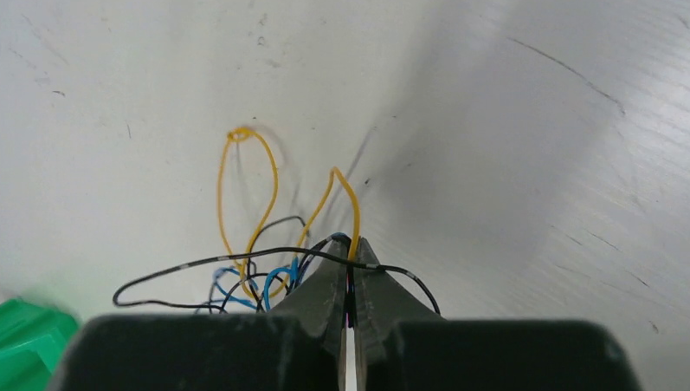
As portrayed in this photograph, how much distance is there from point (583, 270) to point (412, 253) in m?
0.078

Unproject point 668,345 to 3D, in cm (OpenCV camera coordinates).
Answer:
(14.0, 6.5, 15.6)

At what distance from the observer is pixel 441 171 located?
0.169m

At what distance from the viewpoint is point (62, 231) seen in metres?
0.368

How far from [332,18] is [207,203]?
0.149 metres

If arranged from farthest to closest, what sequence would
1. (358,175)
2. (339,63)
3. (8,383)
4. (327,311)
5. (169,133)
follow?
1. (8,383)
2. (169,133)
3. (358,175)
4. (339,63)
5. (327,311)

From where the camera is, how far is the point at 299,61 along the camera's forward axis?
178 mm

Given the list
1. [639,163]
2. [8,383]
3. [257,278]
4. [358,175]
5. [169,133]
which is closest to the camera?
[639,163]

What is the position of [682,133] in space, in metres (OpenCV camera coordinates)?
(0.116, -0.021, 0.124)

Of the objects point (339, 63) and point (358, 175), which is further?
point (358, 175)

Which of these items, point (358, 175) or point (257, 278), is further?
point (257, 278)

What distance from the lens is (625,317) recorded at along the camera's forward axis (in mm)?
159

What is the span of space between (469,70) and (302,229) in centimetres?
12.8

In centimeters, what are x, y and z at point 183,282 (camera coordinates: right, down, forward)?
(-13.3, 7.1, 30.9)

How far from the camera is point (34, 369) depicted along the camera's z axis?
0.526 m

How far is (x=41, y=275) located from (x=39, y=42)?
1.004 ft

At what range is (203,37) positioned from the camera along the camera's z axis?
0.197 meters

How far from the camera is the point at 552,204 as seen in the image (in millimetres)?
153

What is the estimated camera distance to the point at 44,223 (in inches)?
14.93

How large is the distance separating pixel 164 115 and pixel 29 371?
527mm

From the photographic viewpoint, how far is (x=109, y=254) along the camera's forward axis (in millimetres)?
345

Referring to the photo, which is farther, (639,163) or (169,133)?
(169,133)

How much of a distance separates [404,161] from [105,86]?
20.6 cm
